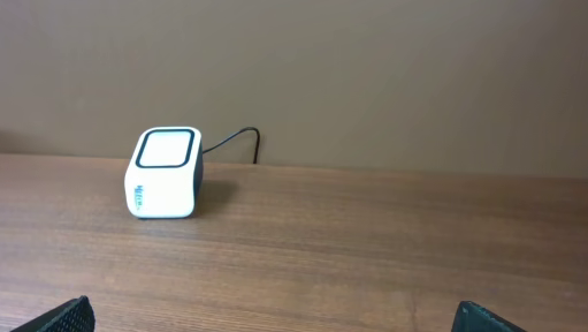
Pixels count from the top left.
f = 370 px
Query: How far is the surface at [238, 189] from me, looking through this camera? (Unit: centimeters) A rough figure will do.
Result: 56
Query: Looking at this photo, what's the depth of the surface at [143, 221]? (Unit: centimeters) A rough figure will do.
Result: 47
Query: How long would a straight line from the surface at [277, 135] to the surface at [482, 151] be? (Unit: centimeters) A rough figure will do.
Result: 32
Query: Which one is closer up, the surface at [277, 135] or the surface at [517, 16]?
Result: surface at [517, 16]
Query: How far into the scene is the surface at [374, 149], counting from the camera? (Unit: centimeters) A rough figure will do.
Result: 62
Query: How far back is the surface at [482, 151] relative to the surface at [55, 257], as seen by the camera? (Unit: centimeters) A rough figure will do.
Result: 19
